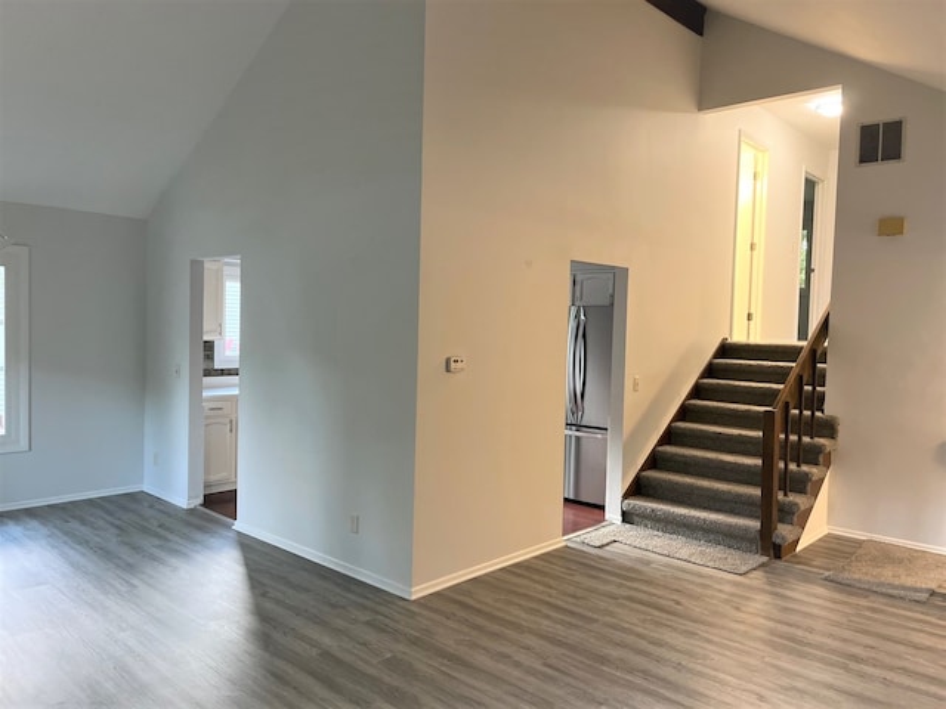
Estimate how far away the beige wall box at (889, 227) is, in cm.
492.2
